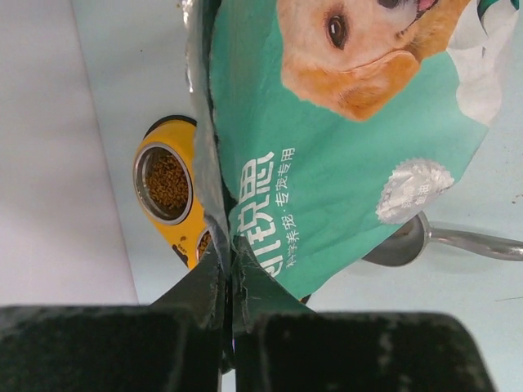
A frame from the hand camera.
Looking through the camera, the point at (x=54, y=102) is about 61 cm away.
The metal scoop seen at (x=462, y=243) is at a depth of 36 cm.
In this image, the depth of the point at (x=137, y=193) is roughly 58 cm.
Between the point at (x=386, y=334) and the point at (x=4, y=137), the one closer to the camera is the point at (x=386, y=334).
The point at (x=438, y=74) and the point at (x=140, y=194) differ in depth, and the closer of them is the point at (x=438, y=74).
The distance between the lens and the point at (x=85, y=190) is 65 cm.
